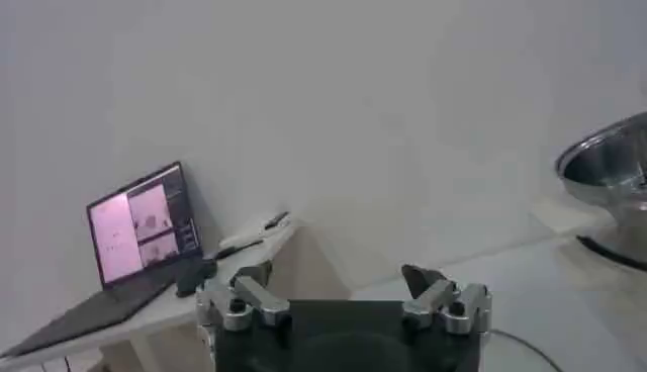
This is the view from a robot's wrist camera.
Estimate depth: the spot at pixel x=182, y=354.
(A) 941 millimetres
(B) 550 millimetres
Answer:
(A)
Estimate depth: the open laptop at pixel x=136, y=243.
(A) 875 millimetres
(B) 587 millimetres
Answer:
(A)
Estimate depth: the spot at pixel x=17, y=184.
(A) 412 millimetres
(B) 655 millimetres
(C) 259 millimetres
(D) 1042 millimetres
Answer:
(D)
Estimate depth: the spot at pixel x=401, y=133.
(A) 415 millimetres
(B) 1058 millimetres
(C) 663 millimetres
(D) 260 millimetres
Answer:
(C)
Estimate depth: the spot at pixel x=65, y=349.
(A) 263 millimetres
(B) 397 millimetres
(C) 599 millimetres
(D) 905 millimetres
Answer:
(C)
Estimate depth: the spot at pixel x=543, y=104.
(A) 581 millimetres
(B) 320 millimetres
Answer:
(A)
